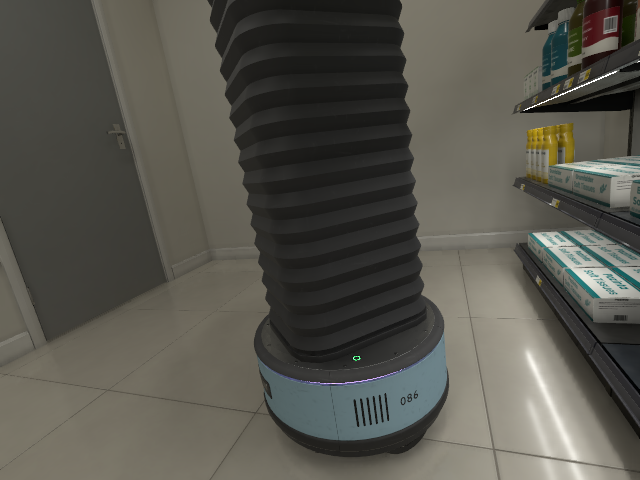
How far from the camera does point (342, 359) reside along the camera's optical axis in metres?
0.70

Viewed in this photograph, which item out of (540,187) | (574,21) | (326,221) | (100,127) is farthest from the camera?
(100,127)

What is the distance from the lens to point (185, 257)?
98.44 inches

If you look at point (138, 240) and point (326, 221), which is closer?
point (326, 221)

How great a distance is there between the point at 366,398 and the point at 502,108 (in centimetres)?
181.5

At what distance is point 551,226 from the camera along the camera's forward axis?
1.88 metres

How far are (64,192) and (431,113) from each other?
6.858 feet

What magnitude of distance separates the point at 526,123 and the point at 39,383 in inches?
101.39

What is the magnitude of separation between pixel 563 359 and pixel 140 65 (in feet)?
9.11

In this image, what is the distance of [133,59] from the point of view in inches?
85.45

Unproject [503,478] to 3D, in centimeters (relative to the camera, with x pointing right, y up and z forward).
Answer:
(36.4, -47.3, 64.7)

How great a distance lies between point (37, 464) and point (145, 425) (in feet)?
0.85

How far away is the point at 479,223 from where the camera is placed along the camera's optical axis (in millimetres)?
2008

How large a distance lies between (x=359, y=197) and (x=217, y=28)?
1.605 feet

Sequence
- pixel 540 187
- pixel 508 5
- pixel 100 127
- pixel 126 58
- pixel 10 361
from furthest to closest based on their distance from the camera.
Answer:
pixel 126 58, pixel 100 127, pixel 508 5, pixel 10 361, pixel 540 187

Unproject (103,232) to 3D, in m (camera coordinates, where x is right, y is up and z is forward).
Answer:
(-1.272, 0.044, 1.913)

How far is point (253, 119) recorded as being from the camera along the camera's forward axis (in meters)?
0.62

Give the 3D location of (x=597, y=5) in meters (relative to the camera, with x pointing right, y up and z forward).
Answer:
(0.635, 0.536, 0.745)

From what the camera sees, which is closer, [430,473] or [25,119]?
[430,473]

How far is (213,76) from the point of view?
2.34 metres

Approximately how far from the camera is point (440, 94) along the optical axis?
74.66 inches

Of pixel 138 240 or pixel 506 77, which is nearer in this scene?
pixel 506 77

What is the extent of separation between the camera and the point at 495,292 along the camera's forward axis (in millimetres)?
1429
